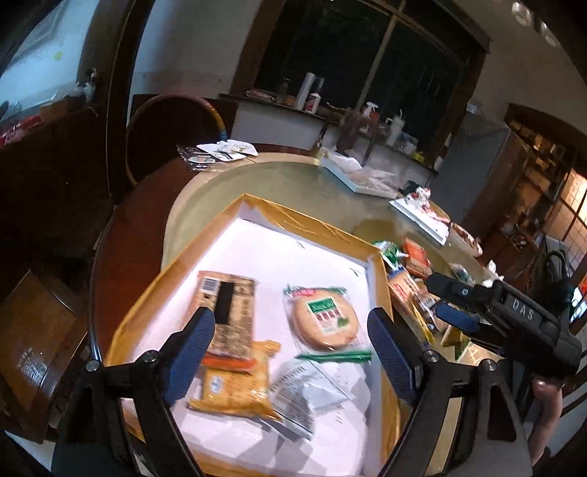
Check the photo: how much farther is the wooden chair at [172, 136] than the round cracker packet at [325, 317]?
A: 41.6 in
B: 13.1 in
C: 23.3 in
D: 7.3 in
A

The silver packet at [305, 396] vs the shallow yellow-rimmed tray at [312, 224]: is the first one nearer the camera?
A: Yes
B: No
A

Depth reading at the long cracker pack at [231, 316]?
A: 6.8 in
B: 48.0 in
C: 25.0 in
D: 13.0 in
A

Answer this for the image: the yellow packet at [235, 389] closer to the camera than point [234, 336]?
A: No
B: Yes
B

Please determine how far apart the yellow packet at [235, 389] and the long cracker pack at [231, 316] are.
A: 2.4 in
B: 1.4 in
A

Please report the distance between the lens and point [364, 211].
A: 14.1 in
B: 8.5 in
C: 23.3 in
C

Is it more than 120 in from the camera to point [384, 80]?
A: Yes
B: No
B

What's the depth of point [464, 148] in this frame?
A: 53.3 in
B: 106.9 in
A

